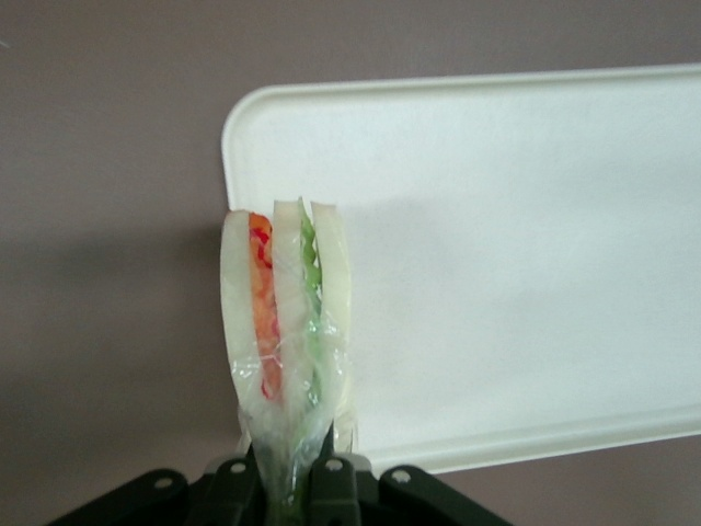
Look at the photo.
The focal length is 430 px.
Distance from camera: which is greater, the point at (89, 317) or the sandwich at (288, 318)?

point at (89, 317)

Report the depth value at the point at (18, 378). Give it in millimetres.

273

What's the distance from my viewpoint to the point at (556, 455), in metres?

0.333

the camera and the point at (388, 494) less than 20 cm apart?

yes

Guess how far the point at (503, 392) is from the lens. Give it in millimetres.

317

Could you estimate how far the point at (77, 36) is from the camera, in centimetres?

24.1

